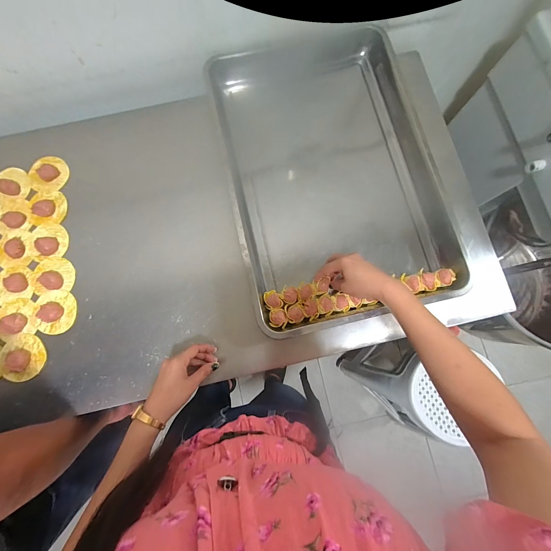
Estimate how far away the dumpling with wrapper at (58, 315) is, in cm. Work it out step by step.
Edge pixels: (56, 290), (56, 335)
Actual span ≈ 8.6 cm
Span in pixels = 335 - 290 = 45 px
Focal length ≈ 260 px
Distance from the camera = focal length · actual span / span in pixels = 260 · 8.6 / 45 = 49.7 cm
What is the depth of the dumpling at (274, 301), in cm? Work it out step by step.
Edge pixels: (263, 300), (283, 300)
Actual span ≈ 3.7 cm
Span in pixels = 283 - 263 = 20 px
Distance from the camera = focal length · actual span / span in pixels = 260 · 3.7 / 20 = 48.1 cm
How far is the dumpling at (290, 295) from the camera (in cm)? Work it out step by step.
Edge pixels: (290, 286), (290, 304)
Actual span ≈ 3.4 cm
Span in pixels = 304 - 286 = 18 px
Distance from the camera = focal length · actual span / span in pixels = 260 · 3.4 / 18 = 49.1 cm
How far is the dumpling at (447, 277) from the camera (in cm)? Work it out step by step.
Edge pixels: (436, 277), (456, 277)
Actual span ≈ 3.6 cm
Span in pixels = 456 - 436 = 20 px
Distance from the camera = focal length · actual span / span in pixels = 260 · 3.6 / 20 = 46.8 cm
